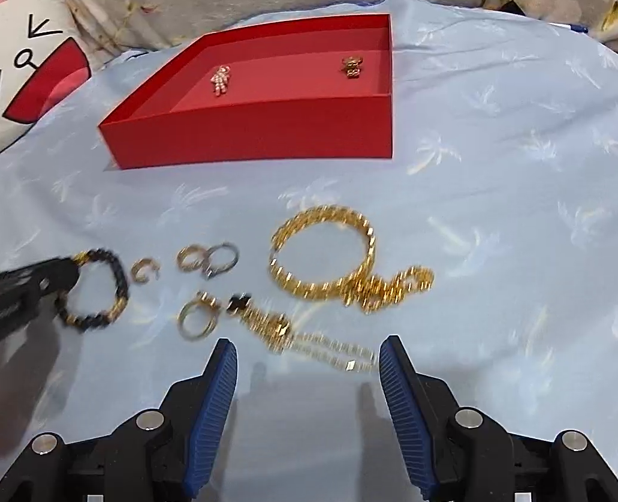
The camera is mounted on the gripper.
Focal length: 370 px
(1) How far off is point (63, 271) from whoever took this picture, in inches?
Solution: Estimated at 7.0 inches.
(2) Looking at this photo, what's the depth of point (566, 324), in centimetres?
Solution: Its depth is about 14.2 centimetres.
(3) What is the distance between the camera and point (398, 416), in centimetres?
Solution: I'd estimate 9.4 centimetres.
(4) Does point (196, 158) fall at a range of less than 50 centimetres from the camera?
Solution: Yes
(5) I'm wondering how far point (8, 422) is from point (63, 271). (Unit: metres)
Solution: Straight line: 0.099 metres.
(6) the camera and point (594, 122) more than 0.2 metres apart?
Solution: Yes
